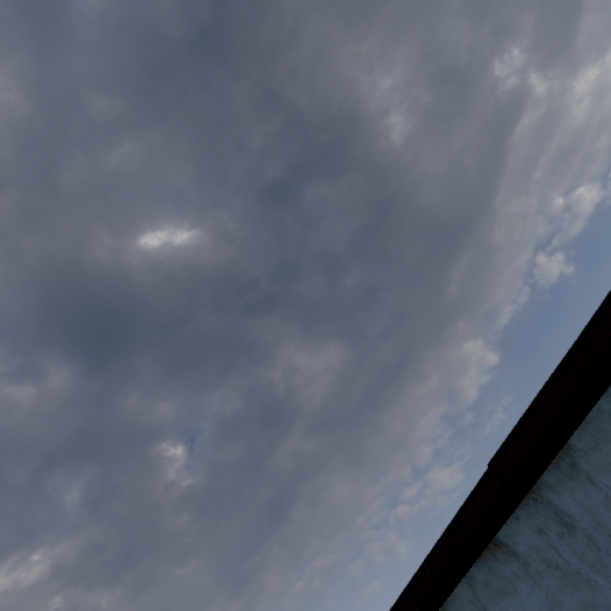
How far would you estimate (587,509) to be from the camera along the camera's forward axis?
2018mm

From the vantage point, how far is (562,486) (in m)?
2.14

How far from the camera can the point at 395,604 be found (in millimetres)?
2897

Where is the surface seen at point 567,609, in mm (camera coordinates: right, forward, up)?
(1596, 2023, -1847)

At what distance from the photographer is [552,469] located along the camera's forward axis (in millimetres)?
2192

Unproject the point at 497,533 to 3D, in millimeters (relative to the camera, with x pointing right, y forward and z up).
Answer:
(1355, 2403, -1603)

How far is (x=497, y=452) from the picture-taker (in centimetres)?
239

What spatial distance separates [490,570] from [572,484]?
2.93 feet

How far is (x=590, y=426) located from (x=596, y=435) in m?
0.05

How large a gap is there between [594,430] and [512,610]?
136 centimetres

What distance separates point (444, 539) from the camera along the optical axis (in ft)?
8.62

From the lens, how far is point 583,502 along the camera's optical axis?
2037 mm

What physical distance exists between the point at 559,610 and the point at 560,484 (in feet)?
2.48

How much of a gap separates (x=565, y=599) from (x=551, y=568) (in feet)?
0.55

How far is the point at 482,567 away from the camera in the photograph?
2.46m

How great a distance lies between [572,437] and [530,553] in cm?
83

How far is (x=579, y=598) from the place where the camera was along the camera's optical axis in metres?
1.99

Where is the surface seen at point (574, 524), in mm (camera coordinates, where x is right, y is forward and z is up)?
(1642, 2057, -1336)
